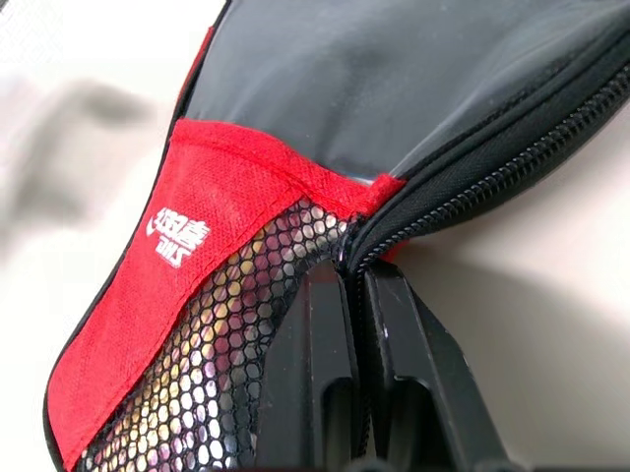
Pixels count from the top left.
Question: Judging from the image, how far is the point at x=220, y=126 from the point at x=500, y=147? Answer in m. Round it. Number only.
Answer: 0.09

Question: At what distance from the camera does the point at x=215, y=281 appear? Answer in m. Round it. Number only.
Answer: 0.11

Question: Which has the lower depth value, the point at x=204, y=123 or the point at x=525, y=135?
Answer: point at x=525, y=135

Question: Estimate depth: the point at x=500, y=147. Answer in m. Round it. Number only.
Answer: 0.08

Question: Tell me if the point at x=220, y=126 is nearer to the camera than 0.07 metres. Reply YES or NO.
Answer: NO

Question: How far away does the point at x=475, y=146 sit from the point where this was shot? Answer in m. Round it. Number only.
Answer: 0.08

